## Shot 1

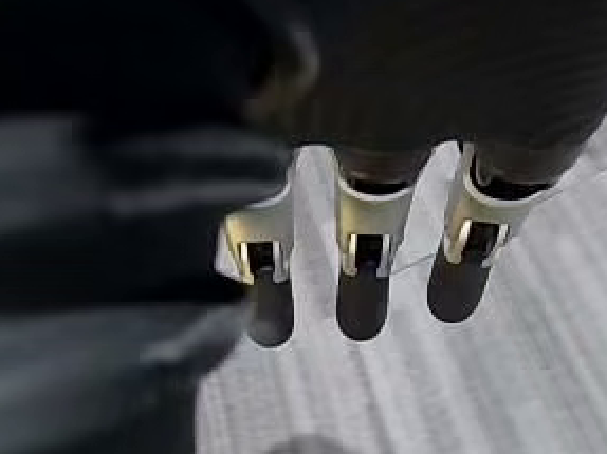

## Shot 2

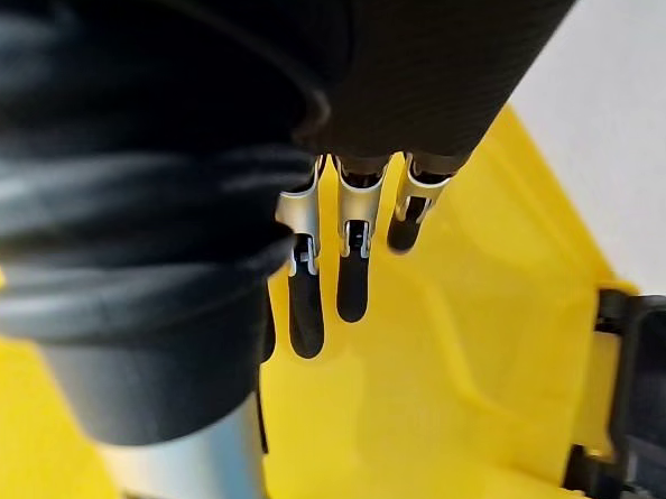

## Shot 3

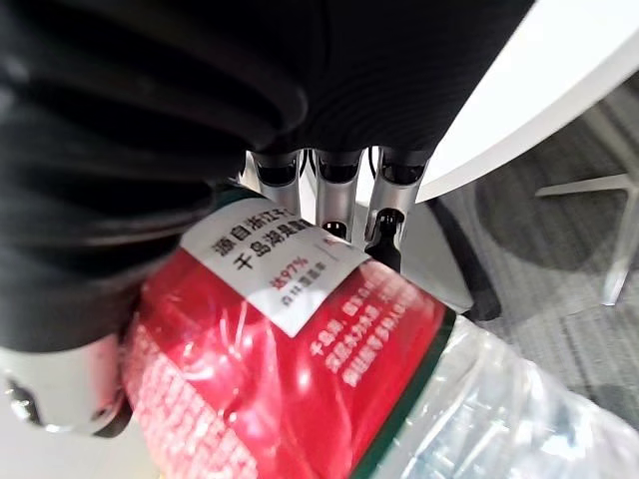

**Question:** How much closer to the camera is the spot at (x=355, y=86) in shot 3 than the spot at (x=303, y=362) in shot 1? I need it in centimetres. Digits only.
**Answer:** 64.5

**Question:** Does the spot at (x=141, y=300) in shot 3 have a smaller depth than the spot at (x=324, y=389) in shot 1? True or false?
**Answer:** True.

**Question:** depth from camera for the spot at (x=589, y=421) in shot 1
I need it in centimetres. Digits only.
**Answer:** 53.1

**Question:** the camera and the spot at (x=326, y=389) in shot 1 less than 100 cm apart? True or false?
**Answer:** True.

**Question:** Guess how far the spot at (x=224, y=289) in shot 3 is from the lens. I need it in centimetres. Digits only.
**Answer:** 7.5

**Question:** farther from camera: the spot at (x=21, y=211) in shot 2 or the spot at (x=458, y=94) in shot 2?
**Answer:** spot at (x=458, y=94) in shot 2

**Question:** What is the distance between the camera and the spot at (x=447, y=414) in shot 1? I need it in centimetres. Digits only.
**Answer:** 59.2

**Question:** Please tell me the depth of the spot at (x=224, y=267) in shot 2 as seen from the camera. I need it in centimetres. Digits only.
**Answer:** 5.0

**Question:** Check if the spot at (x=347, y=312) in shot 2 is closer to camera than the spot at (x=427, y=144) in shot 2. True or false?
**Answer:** False.

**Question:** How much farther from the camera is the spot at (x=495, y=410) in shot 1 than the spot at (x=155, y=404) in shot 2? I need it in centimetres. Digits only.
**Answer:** 52.2

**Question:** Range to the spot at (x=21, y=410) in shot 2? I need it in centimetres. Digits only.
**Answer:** 11.2

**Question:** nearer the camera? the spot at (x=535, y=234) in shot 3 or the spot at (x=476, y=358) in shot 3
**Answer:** spot at (x=476, y=358) in shot 3

